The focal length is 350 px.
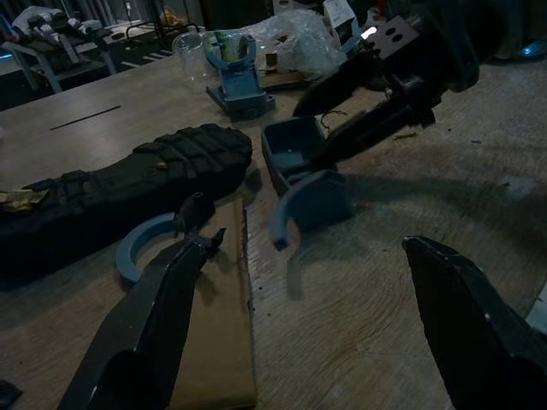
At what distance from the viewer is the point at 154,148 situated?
287 mm

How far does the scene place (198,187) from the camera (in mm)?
263

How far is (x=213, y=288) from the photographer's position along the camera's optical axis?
7.93 inches

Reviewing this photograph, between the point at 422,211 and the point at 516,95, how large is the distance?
0.224 meters

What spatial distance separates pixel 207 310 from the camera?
0.622 feet

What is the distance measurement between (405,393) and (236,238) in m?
0.130

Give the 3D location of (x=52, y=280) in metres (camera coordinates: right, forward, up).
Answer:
(-0.147, 0.230, -0.051)

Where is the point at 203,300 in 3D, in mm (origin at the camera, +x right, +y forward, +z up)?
(-41, 195, -54)

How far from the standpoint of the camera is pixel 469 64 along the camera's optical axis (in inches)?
8.32

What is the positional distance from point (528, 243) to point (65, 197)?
0.973 ft

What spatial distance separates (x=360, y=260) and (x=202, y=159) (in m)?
0.143

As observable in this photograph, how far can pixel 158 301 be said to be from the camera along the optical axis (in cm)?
7.4

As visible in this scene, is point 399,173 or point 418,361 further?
point 399,173

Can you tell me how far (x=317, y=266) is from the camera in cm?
21.0

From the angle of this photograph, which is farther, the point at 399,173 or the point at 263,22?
the point at 263,22

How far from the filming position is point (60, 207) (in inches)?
9.21

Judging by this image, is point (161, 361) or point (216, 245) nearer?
point (161, 361)

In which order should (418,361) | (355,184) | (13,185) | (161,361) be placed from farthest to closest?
(13,185)
(355,184)
(418,361)
(161,361)

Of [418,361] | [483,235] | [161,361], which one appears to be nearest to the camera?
[161,361]

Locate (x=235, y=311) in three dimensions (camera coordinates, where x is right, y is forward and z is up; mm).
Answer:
(-23, 189, -58)

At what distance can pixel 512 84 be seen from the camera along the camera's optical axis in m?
0.381

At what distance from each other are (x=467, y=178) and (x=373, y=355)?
165 millimetres
